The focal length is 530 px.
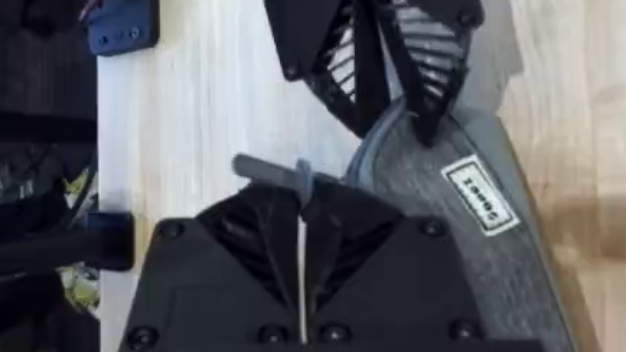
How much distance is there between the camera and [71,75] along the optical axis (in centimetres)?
177.2

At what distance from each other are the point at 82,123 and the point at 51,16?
1.792 feet

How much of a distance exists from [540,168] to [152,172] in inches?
10.74

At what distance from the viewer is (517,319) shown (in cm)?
23.2

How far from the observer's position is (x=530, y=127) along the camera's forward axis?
0.275 meters

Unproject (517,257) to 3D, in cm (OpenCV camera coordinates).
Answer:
(8.9, 3.5, 23.6)

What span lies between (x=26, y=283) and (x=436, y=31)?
169.7 cm

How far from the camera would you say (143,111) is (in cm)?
40.7

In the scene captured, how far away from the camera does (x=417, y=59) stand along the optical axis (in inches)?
8.62

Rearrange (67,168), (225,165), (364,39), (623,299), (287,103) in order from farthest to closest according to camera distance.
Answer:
(67,168) > (225,165) > (287,103) > (623,299) > (364,39)

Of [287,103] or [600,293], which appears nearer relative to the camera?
[600,293]

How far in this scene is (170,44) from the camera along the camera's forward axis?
393 millimetres

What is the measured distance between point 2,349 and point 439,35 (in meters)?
1.856

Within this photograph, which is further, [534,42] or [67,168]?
[67,168]

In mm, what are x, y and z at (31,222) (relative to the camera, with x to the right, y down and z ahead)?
(-821, 136, 1520)

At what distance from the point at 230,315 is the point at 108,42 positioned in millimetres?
353

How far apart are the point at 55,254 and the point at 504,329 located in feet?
0.974

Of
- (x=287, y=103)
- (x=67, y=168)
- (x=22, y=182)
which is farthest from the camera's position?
(x=22, y=182)

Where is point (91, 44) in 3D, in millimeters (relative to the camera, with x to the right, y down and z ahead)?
(-181, -108, 420)

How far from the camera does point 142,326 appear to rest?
0.381 ft

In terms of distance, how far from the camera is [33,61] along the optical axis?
6.153ft

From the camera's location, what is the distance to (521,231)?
0.238 metres

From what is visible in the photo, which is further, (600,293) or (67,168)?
(67,168)
